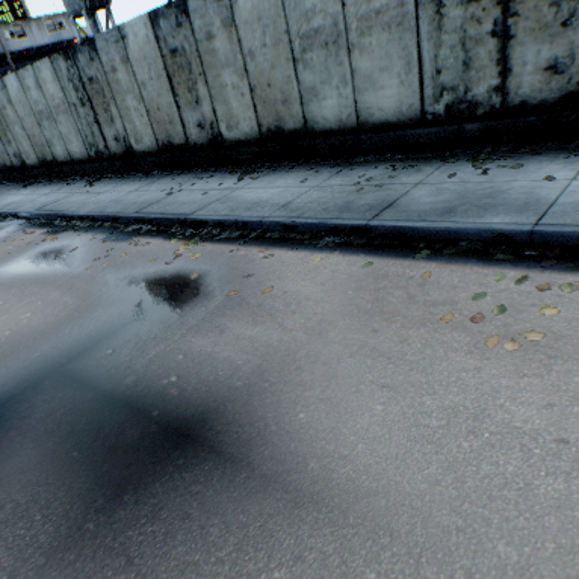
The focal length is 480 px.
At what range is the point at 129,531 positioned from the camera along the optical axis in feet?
9.71

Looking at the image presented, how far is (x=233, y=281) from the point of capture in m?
6.22

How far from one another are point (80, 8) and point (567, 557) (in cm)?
2351

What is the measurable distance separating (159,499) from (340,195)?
223 inches

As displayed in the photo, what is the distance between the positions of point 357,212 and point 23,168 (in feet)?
54.9

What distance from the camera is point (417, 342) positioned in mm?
4218

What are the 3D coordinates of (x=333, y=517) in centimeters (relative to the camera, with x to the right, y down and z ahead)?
(26, 137, 279)

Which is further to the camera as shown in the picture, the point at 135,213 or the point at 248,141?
the point at 248,141

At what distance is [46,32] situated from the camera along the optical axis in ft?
126

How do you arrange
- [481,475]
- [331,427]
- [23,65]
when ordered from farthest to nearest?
[23,65] → [331,427] → [481,475]

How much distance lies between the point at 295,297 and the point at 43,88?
13849 millimetres

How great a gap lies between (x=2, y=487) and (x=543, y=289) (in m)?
4.93

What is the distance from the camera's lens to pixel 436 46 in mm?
7936

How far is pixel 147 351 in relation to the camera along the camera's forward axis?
507cm

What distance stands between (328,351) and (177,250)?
168 inches

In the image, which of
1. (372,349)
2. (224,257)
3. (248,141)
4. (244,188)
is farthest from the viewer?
(248,141)

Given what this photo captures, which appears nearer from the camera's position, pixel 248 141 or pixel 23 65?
pixel 248 141

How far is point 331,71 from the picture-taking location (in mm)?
9135

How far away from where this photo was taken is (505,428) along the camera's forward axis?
3.17m

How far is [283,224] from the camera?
24.1 feet

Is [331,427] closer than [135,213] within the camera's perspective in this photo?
Yes

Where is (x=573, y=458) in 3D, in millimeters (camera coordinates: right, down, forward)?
(1644, 1001, 2872)

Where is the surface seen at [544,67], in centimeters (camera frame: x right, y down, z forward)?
(343, -296, 724)
